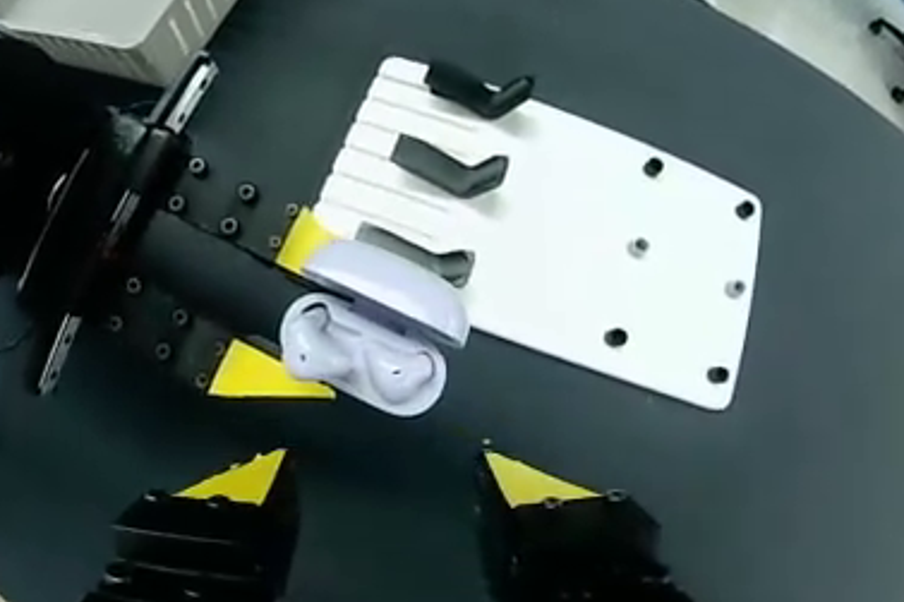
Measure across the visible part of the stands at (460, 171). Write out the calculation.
Physical size ≈ 6.7 cm
Endpoints: (389, 156), (502, 181)
Size in pixels = sqrt((502 - 389)^2 + (181 - 156)^2) = 116 px
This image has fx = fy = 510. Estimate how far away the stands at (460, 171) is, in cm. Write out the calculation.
Distance from the camera = focal length * physical size / size in pixels = 510 * 6.7 / 116 = 29.5 cm
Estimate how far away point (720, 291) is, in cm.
28.6
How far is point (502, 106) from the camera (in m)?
0.30
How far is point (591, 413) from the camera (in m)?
0.28
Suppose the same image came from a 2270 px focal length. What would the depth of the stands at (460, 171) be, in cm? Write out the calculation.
Distance from the camera = focal length * physical size / size in pixels = 2270 * 6.7 / 116 = 131.1 cm
